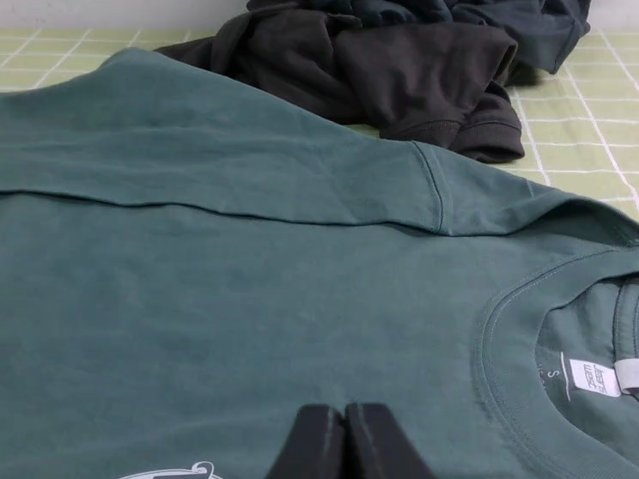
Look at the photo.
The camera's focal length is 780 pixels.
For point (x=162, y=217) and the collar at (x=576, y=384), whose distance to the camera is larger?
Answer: Point (x=162, y=217)
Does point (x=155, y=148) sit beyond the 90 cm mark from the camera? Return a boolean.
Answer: False
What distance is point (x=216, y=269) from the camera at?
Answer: 40 cm
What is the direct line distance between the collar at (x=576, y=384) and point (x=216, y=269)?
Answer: 18 cm
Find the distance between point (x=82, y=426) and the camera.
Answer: 31 cm
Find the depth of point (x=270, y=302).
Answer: 38 cm
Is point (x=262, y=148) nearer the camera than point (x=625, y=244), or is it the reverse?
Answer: Point (x=625, y=244)
